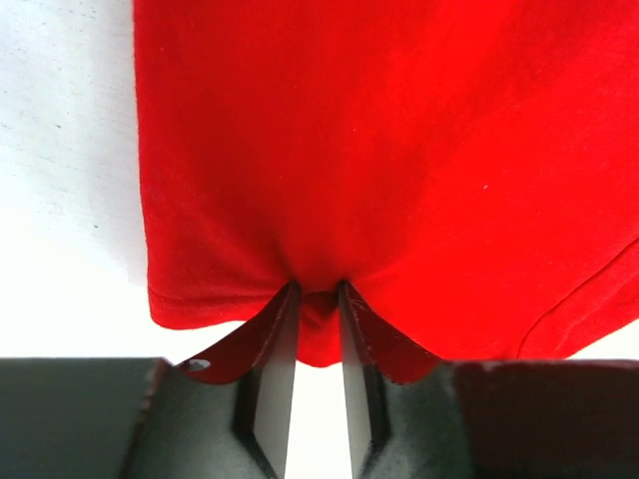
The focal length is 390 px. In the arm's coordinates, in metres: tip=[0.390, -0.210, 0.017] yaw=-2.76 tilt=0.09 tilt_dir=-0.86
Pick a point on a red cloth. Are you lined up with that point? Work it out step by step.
Red cloth: at (429, 154)
Spot straight below the gripper: (317, 290)
Offset right in the picture: about 0.032 m
Offset up in the picture: about 0.061 m
Picture right, in the arm's axes = (cos(yaw), sin(yaw)) = (cos(-2.76), sin(-2.76)) = (-0.928, -0.372)
Picture up, in the arm's axes = (-sin(yaw), cos(yaw)) = (0.372, -0.928)
Move = offset right * picture right + offset up * picture up = 0.032 * (-0.928, -0.372) + 0.061 * (0.372, -0.928) = (-0.007, -0.069) m
Goal = tip + move = (0.390, -0.210) + (-0.007, -0.069) = (0.383, -0.279) m
Length of the move = sqrt((-0.007)^2 + (-0.069)^2) = 0.069 m
Lined up (within 0.02 m)? 0.069 >= 0.02, so no
